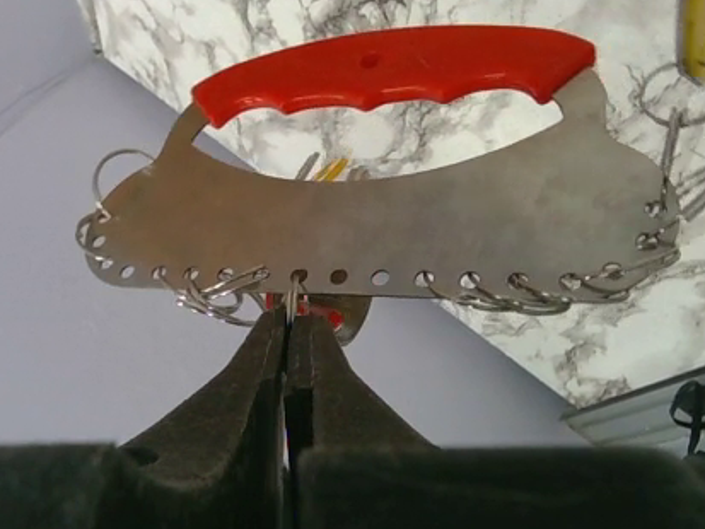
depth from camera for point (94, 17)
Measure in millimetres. around 766 mm
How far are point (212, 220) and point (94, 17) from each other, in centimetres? around 71.5 cm
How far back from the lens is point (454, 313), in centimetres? around 77.9 cm
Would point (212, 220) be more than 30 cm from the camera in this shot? no
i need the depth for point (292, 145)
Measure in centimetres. around 70.3 cm
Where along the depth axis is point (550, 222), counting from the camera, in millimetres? around 154 mm
